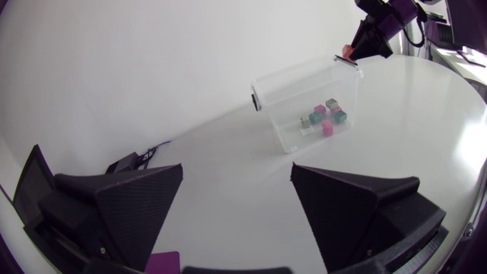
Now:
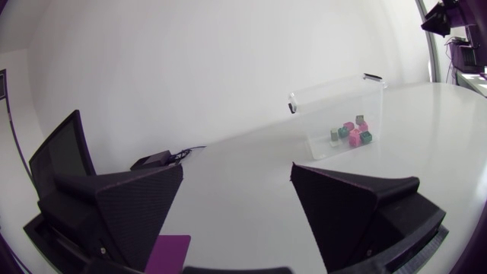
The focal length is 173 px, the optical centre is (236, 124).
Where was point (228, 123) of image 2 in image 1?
[189, 114]
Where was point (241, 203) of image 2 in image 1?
[218, 210]
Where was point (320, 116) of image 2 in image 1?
[289, 112]
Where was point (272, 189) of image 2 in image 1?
[246, 190]
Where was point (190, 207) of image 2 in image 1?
[170, 218]
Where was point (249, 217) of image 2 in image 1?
[229, 225]
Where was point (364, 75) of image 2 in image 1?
[336, 57]
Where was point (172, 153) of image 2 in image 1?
[139, 154]
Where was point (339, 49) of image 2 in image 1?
[303, 22]
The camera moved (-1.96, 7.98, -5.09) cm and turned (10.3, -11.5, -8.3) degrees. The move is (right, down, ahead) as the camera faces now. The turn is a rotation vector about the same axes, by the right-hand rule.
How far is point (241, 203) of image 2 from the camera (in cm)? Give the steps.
Same point in image 1: (218, 210)
Lens distortion: too large to triangulate
Depth: about 41.1 cm
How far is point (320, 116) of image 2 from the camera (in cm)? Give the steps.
Same point in image 1: (289, 112)
Lens distortion: too large to triangulate
Depth: about 39.6 cm
